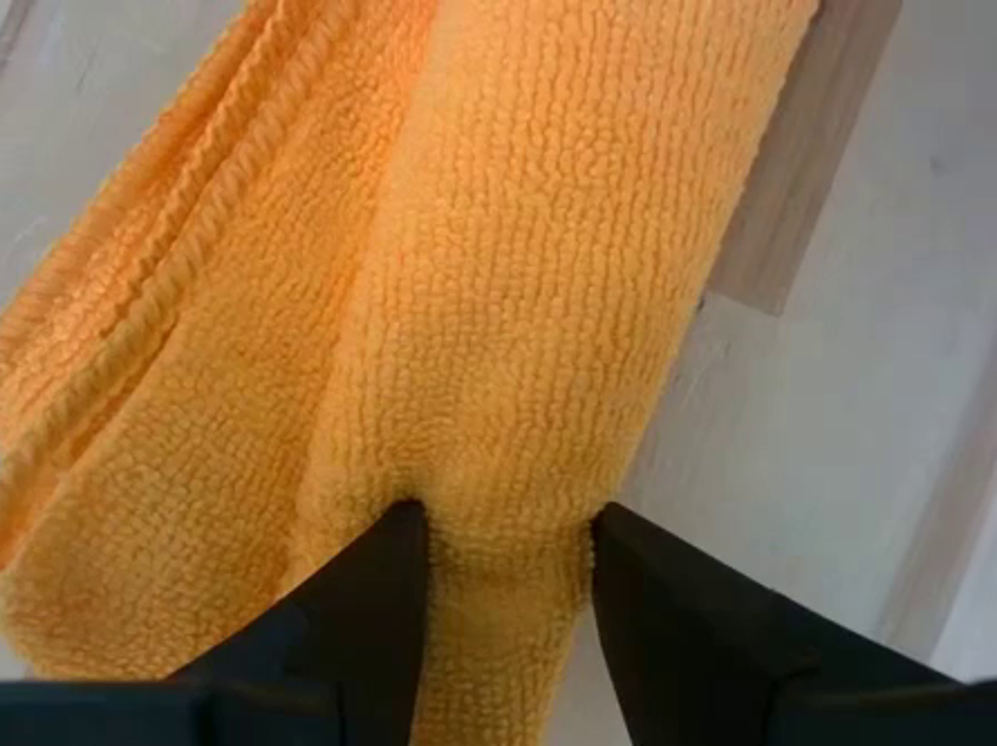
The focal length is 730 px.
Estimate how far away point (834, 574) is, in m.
0.11
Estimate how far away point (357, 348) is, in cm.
10.3
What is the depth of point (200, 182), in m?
0.11
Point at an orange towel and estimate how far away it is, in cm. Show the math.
Pixel: (350, 312)
Opposite edges: (88, 209), (645, 419)
Apparent size = sqrt((645 - 88)**2 + (419 - 209)**2) = 595 px
Real size ~ 8.7 cm
Depth = focal length * real size / apparent size = 730 * 8.7 / 595 = 10.7 cm
